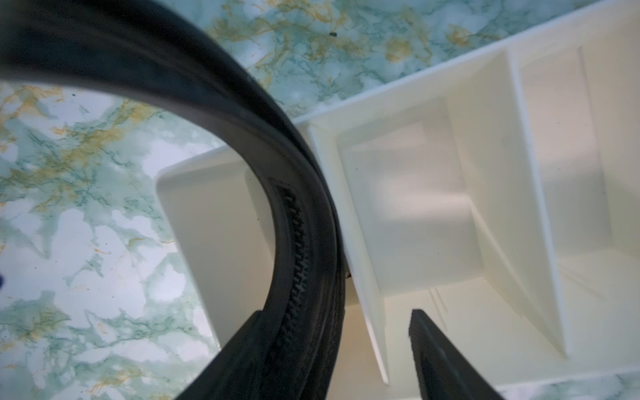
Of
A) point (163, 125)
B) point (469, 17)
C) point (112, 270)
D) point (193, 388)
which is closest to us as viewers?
point (193, 388)

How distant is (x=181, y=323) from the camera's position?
0.615ft

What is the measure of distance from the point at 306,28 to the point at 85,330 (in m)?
0.304

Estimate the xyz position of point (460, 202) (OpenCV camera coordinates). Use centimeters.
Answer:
(8.3, 0.4, 14.5)

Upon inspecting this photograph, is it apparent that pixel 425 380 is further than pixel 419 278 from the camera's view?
No

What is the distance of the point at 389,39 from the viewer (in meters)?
0.140

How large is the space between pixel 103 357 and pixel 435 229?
1.004ft

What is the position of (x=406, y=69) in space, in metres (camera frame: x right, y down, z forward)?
(0.046, -0.074, 0.141)

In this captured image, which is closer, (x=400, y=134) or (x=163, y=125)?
(x=400, y=134)

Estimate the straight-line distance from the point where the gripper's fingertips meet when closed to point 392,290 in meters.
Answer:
0.077

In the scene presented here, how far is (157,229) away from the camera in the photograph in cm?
17.8

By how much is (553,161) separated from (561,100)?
0.109ft

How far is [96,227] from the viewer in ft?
0.610

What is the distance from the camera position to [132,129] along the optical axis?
170 mm

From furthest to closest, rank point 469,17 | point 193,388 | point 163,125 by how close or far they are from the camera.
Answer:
1. point 163,125
2. point 469,17
3. point 193,388

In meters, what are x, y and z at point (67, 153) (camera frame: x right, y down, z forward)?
(-0.214, -0.032, 0.180)

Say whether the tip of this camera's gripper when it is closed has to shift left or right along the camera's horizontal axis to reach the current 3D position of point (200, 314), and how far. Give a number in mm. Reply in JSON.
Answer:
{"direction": "left", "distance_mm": 110}

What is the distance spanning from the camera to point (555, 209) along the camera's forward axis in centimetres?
13.8

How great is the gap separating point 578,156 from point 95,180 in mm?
342

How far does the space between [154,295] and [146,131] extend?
126 millimetres

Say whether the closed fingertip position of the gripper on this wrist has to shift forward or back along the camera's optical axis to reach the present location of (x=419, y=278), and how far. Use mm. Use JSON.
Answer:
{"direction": "forward", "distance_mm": 60}

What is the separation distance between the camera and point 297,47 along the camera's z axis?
0.148m

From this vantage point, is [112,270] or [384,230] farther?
[112,270]

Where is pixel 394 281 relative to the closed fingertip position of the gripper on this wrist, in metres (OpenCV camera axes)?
(0.043, 0.006, 0.063)

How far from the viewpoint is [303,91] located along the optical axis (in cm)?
15.1

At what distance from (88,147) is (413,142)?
0.813ft

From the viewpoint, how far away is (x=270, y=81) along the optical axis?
153mm
